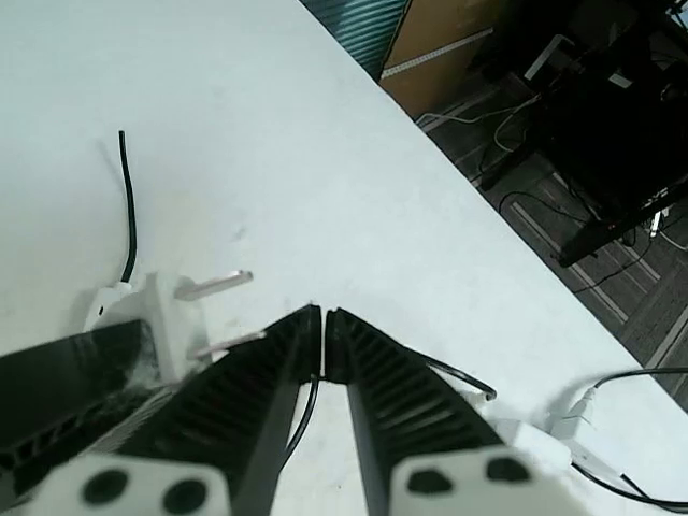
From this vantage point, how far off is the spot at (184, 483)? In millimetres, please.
The spot at (184, 483) sits about 75 mm away.
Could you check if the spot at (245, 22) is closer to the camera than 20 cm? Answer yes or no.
no
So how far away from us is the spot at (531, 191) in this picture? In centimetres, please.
Depth: 161 cm.
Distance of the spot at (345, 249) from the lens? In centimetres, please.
Looks like 44 cm.
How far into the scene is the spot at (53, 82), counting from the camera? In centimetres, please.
Maybe 44 cm.
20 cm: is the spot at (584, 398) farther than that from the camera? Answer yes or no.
yes
